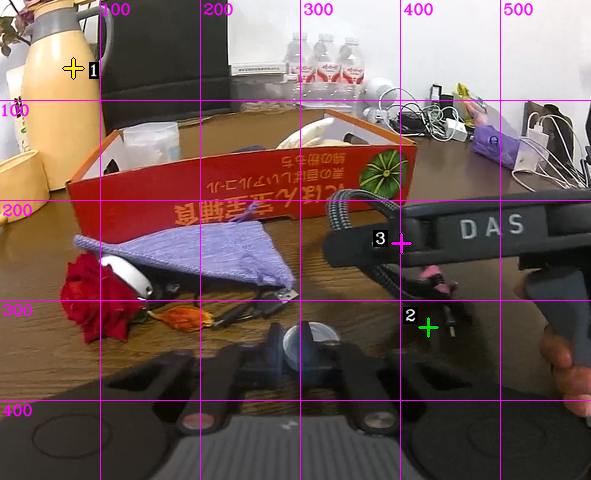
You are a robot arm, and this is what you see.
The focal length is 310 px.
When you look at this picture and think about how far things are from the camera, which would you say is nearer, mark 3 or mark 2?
mark 3

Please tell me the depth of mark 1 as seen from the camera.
0.314 m

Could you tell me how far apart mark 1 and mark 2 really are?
0.529 m

